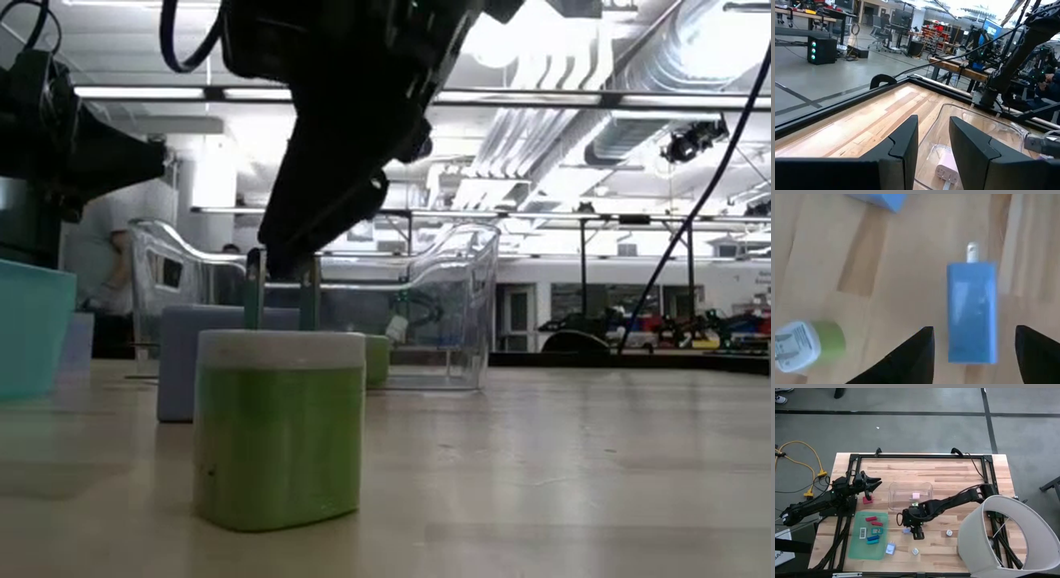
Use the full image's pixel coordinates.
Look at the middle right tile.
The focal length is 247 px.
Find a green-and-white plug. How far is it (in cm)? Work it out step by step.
Pixel: (804, 344)
Endpoints: (794, 322), (813, 364)
Apparent size = sqrt((813 - 794)**2 + (364 - 322)**2) = 46 px
True size ~ 3.1 cm
Depth = focal length * true size / apparent size = 247 * 3.1 / 46 = 16.6 cm
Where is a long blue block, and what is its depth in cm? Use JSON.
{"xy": [973, 311], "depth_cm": 13.3}
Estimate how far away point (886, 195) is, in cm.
17.8
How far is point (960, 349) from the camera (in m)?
0.132
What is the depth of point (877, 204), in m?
0.197
